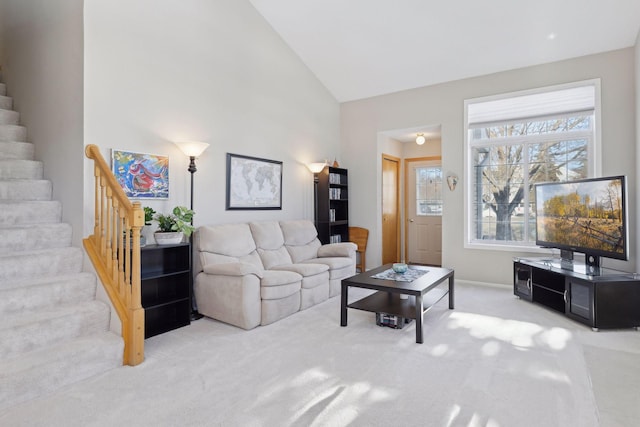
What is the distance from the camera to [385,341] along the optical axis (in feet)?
10.2

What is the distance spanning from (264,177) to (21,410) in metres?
3.46

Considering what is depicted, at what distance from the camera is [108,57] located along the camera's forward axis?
333cm

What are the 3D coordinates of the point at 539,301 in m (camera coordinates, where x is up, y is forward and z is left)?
(-0.98, 4.11, -2.44)

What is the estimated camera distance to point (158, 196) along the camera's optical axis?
3750mm

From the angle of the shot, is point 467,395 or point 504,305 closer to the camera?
point 467,395

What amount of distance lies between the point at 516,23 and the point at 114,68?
434cm

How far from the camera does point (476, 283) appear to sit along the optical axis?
17.4 ft

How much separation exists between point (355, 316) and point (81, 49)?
3497 millimetres

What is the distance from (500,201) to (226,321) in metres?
4.09

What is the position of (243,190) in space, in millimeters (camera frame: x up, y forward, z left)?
(292, 4703, 971)

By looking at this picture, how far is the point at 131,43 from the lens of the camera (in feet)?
11.5

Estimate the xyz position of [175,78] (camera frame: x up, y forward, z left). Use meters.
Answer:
(1.43, 3.92, 1.53)

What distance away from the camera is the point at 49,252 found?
117 inches

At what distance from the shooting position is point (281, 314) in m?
3.71

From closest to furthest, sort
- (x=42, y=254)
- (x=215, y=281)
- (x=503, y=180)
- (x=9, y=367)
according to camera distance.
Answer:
(x=9, y=367)
(x=42, y=254)
(x=215, y=281)
(x=503, y=180)

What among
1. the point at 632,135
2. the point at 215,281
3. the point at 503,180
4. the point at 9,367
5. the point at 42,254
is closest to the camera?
the point at 9,367

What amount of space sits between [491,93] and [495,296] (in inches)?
109

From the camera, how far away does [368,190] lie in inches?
250

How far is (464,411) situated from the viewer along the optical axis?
81.4 inches

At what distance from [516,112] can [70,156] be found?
210 inches

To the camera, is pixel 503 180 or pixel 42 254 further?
pixel 503 180

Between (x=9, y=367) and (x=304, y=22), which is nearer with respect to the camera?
(x=9, y=367)
